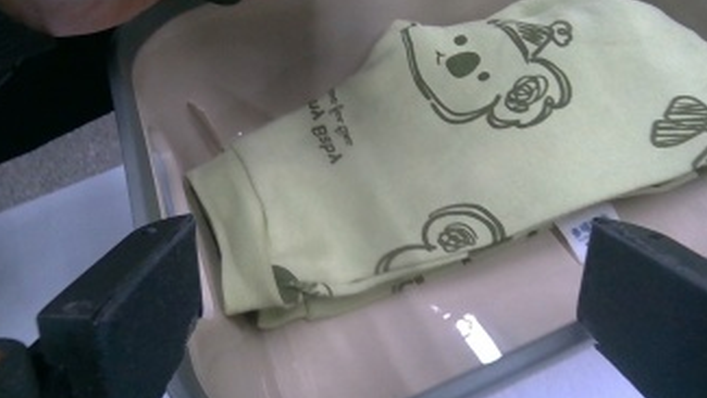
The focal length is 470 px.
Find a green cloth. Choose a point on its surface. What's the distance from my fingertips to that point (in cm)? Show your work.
Where the fingertips would meet: at (382, 240), depth: about 11.2 cm
Green cloth: at (521, 116), depth: about 20.1 cm
Forward = object depth - fingertip depth = 20.1 - 11.2 = 8.9 cm
Right of the fingertips: about 6.6 cm
Down from the fingertips: about -4.7 cm
Total distance = sqrt(forward^2 + right^2 + down^2) = sqrt(8.9^2 + 6.6^2 + (-4.7)^2) = 12.0 cm
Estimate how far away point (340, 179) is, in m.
0.194
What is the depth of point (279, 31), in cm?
22.9
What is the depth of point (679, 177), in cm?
18.6
